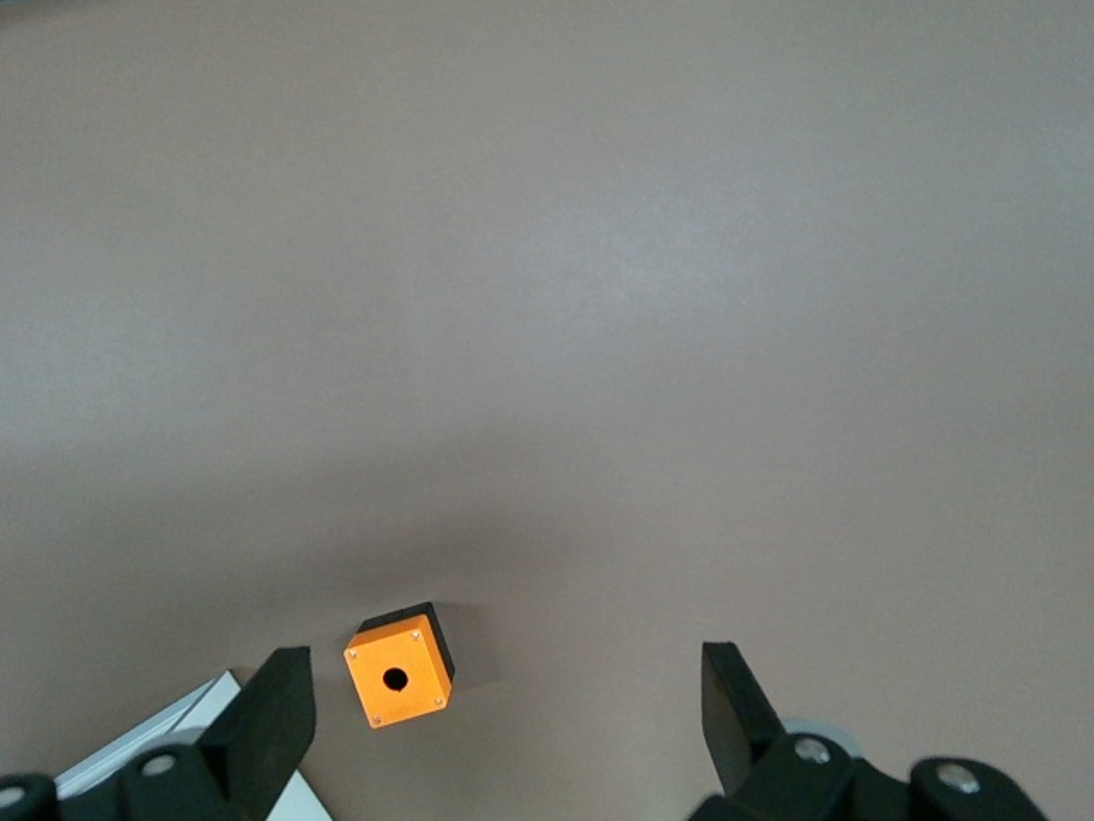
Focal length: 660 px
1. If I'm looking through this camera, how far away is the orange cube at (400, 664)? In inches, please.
23.3 inches
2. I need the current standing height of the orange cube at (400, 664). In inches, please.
2.3 inches
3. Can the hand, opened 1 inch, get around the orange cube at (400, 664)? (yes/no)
no
